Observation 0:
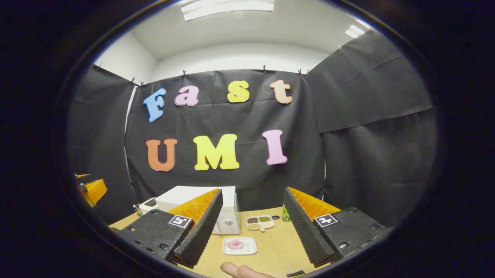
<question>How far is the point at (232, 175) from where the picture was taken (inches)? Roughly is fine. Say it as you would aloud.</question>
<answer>thirty-four inches</answer>
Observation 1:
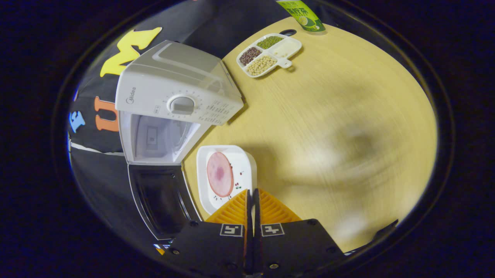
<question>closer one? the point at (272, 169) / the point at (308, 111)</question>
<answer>the point at (308, 111)</answer>
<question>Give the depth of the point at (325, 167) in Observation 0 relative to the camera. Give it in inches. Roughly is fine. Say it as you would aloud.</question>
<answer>thirty-six inches</answer>
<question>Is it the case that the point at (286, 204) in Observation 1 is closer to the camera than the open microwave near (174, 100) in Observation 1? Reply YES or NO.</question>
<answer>NO</answer>
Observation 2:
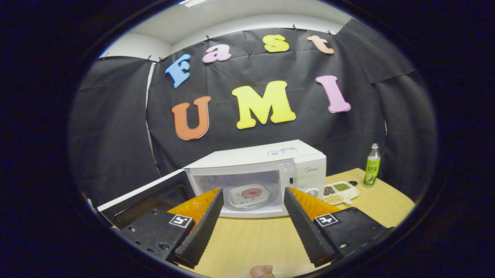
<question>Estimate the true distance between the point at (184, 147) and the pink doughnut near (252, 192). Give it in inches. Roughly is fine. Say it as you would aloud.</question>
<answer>twenty inches</answer>
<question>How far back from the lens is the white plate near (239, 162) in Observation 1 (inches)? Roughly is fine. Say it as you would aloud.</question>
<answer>seven inches</answer>
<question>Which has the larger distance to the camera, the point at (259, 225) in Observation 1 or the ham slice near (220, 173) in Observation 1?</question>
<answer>the ham slice near (220, 173) in Observation 1</answer>
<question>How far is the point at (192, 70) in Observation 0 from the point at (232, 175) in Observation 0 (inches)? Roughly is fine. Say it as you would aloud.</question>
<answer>forty-six inches</answer>
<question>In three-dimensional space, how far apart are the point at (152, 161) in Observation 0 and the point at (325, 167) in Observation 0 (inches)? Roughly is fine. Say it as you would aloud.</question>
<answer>fifty-seven inches</answer>
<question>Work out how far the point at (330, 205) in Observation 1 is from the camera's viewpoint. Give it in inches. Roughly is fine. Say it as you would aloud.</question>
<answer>five inches</answer>
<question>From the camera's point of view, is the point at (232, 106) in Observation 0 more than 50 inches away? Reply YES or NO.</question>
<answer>NO</answer>
